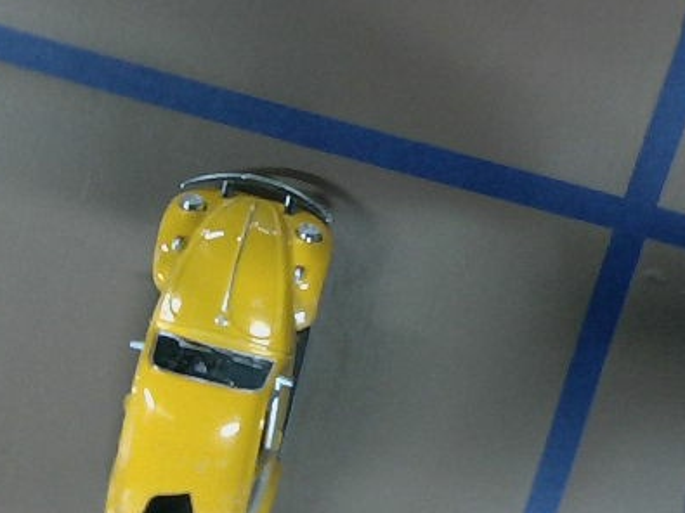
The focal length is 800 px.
> depth of the surface at (680, 175)
(Unit: centimetres)
22.9
> depth of the surface at (195, 342)
(Unit: centimetres)
21.5
> depth of the surface at (512, 222)
(Unit: centimetres)
23.5
> depth of the surface at (9, 463)
(Unit: centimetres)
26.3
